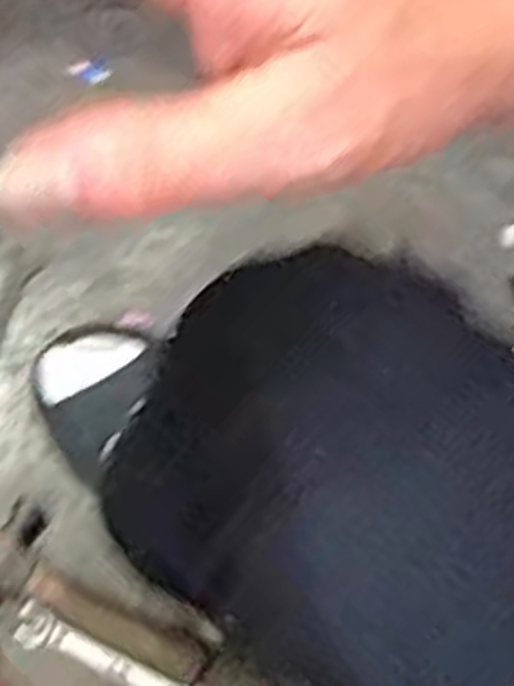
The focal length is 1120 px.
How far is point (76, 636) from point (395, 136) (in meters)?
0.64

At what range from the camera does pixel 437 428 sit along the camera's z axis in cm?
50.4

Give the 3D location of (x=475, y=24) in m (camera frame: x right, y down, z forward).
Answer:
(0.047, -0.068, 0.239)

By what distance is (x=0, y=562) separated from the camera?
2.656 feet

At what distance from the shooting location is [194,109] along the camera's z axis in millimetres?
217

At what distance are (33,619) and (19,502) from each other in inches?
3.31

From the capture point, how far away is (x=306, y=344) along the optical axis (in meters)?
0.51

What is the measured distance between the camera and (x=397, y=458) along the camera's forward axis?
51.1 cm

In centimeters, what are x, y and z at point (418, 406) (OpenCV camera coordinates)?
(7.1, 2.7, 50.5)

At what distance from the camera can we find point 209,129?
0.712 feet

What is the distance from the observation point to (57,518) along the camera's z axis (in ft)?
2.70

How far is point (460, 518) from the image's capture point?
499 millimetres

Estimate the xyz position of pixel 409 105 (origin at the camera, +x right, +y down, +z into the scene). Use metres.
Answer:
(0.031, -0.049, 0.230)

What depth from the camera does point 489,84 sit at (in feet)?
0.80
